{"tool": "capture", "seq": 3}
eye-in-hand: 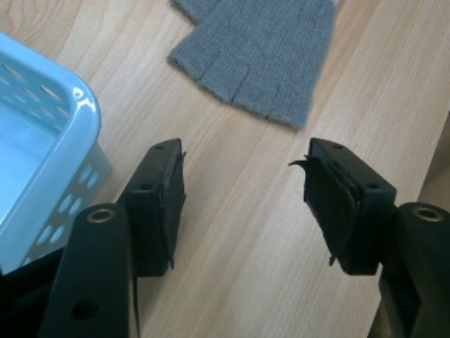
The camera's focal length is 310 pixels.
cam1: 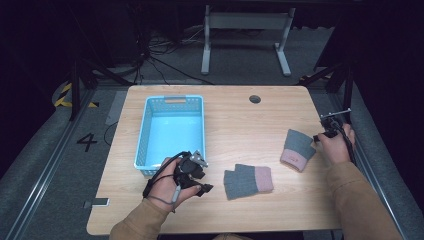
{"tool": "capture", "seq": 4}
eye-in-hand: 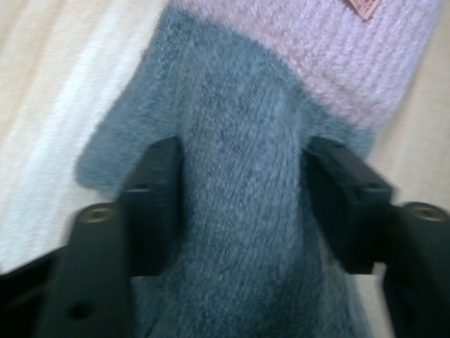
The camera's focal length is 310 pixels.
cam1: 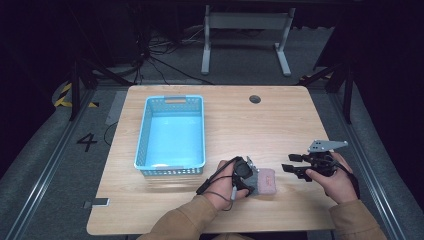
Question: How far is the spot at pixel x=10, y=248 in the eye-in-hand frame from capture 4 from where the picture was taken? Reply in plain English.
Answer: 10.2 centimetres from the camera.

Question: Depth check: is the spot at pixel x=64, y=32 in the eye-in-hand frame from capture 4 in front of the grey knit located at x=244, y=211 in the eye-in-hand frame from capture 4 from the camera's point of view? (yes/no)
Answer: no

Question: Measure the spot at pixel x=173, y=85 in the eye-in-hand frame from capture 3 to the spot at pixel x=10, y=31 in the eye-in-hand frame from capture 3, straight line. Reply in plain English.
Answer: Around 10.2 centimetres.

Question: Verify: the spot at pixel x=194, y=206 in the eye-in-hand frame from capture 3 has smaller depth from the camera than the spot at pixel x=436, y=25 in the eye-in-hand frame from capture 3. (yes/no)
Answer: yes

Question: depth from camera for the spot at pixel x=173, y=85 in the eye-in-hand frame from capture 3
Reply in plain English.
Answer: Maybe 19.1 centimetres.

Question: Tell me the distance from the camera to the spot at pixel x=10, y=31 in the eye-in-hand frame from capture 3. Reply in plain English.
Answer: Looks like 18.3 centimetres.

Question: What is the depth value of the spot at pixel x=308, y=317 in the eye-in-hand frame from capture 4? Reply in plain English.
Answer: The camera is 8.7 centimetres from the spot at pixel x=308, y=317 in the eye-in-hand frame from capture 4.

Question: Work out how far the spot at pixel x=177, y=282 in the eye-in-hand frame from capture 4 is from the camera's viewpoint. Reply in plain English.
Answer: Looks like 8.5 centimetres.

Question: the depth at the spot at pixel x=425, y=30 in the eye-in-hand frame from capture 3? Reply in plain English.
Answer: Somewhere near 23.4 centimetres.

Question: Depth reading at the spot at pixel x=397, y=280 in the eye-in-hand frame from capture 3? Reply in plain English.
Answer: 7.2 centimetres, roughly.

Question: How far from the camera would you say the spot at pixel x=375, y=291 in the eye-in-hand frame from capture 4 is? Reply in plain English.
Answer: 10.2 centimetres.

